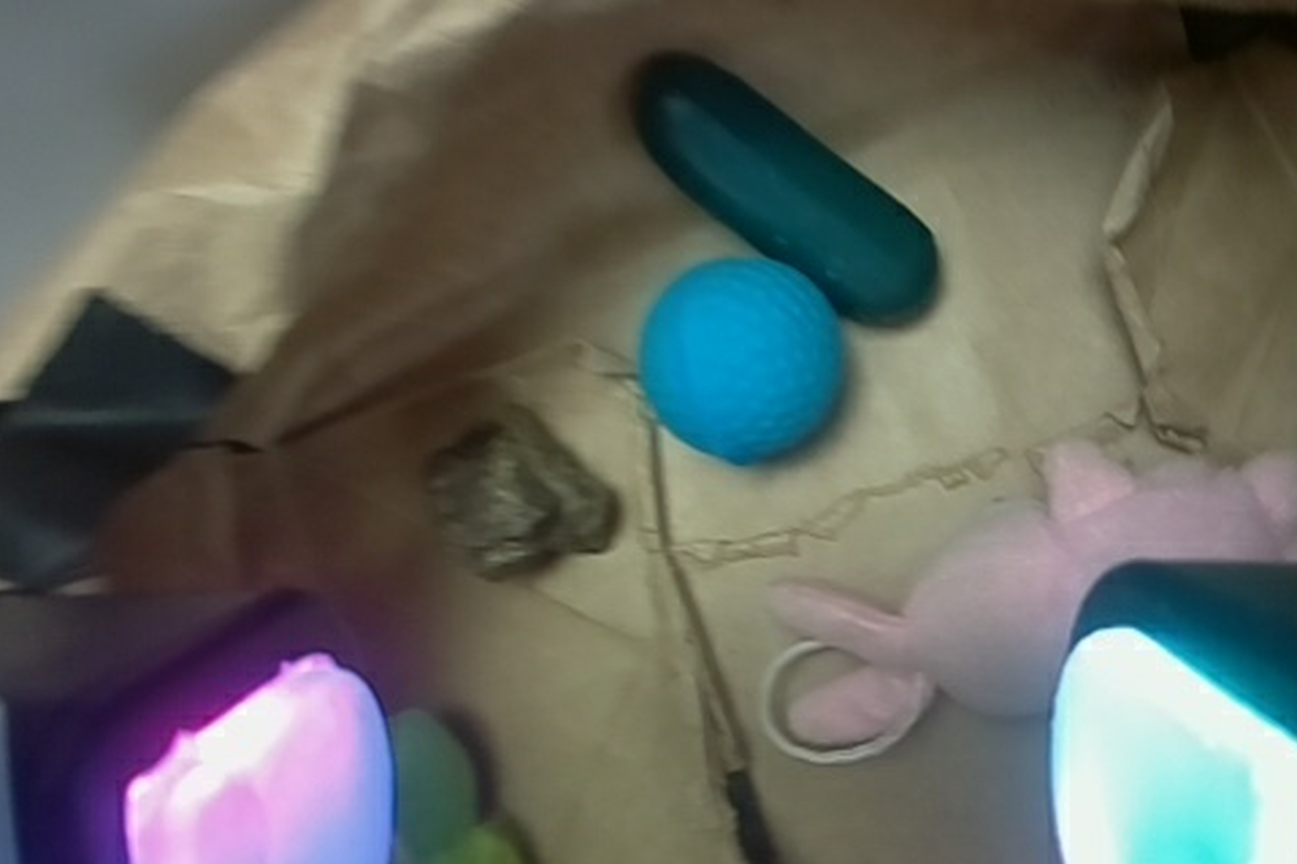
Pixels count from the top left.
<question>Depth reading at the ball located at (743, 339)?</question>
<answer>around 169 mm</answer>
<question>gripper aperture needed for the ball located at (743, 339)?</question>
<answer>around 39 mm</answer>
